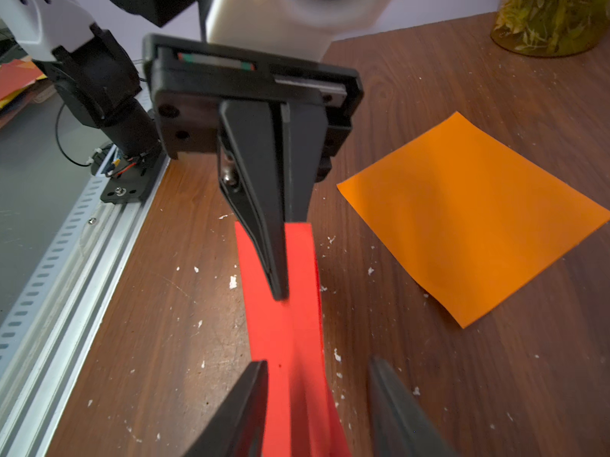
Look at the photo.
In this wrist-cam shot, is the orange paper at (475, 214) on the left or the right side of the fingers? right
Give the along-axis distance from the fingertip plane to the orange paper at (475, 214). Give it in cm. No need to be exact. 18
